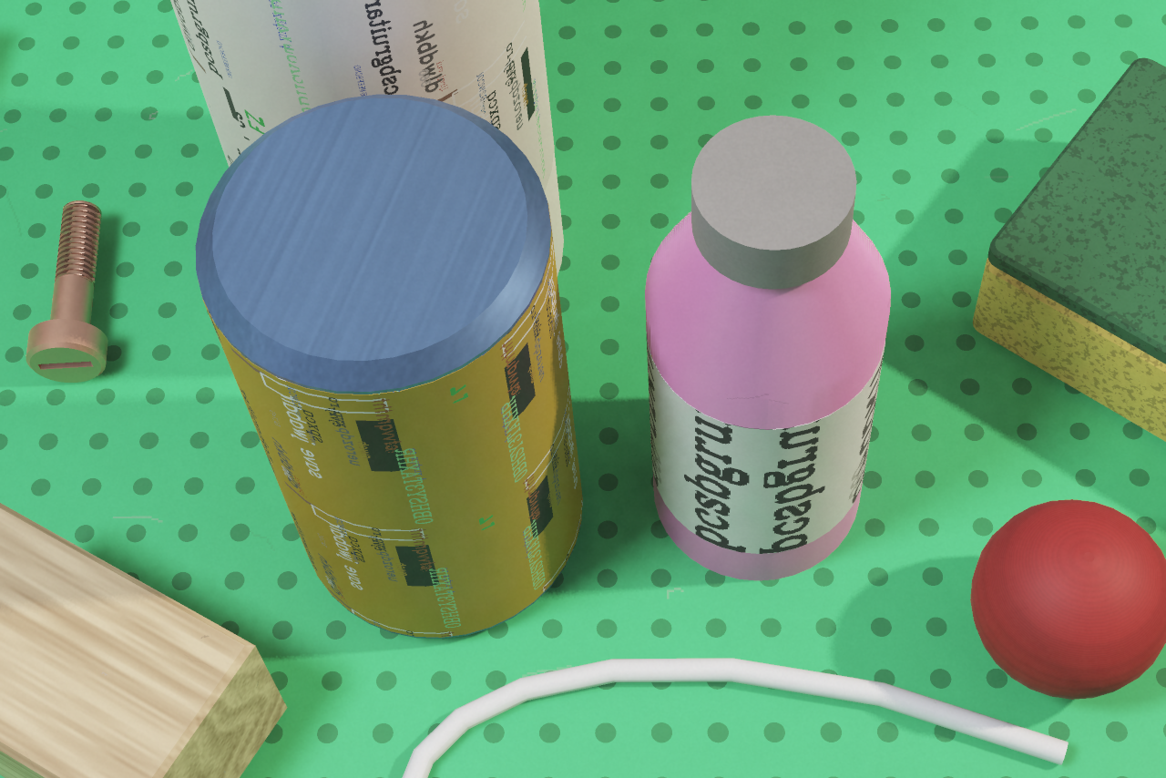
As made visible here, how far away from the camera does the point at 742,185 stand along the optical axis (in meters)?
0.36

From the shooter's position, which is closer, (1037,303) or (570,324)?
(1037,303)

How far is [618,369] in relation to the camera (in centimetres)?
48.5

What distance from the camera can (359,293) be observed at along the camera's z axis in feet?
1.16

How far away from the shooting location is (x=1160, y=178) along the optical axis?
0.46m

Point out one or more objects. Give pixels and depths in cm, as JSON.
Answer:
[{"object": "ball", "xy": [1071, 598], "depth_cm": 40.5}, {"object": "bottle", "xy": [764, 353], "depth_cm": 37.4}]

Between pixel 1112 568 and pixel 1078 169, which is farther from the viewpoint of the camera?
pixel 1078 169

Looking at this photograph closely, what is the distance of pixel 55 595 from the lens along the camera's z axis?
419 mm

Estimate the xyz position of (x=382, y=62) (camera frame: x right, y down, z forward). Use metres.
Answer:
(-0.039, -0.063, 0.384)

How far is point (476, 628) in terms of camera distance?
44.6cm

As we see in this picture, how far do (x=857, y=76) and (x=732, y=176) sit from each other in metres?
0.18

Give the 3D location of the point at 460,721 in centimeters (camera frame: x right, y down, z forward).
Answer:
(-2.7, 7.4, 43.7)

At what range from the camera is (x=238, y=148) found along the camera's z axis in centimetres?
42.5

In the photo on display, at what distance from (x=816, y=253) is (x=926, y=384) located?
0.13 metres

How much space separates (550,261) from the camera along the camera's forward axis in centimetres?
36.4

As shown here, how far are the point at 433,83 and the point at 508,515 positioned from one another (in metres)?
0.09

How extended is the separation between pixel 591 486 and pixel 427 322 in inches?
5.02

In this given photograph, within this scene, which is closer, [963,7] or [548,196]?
[548,196]
